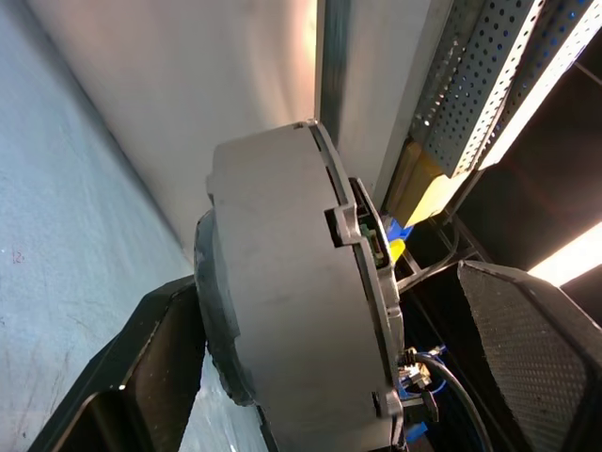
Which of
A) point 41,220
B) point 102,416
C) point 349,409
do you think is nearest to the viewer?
point 102,416

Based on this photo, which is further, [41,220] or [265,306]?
[41,220]

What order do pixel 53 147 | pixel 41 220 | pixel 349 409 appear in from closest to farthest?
pixel 349 409
pixel 41 220
pixel 53 147

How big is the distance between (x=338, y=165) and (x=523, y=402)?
0.211 ft

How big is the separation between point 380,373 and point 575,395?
34mm

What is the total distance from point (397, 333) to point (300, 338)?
0.023 meters

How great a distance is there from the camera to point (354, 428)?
84 mm

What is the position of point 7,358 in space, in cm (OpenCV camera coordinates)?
(-15.3, 6.7, 19.1)

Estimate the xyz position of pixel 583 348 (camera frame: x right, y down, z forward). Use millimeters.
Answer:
(46, 20, 61)

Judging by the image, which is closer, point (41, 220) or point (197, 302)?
point (197, 302)

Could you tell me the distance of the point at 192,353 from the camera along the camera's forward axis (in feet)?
0.291

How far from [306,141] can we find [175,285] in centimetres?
4.8

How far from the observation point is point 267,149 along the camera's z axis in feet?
0.314

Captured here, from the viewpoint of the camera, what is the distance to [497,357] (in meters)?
0.087

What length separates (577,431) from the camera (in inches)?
2.50

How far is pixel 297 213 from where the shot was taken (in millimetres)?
82

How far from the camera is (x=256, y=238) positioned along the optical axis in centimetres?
7.9

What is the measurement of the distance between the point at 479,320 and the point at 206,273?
2.78 inches

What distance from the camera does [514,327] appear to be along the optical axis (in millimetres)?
79

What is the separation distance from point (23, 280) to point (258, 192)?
221 mm

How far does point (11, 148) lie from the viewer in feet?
0.930

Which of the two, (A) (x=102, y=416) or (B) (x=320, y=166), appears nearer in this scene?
(A) (x=102, y=416)

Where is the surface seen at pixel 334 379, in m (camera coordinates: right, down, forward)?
(0.006, 0.031, 0.077)
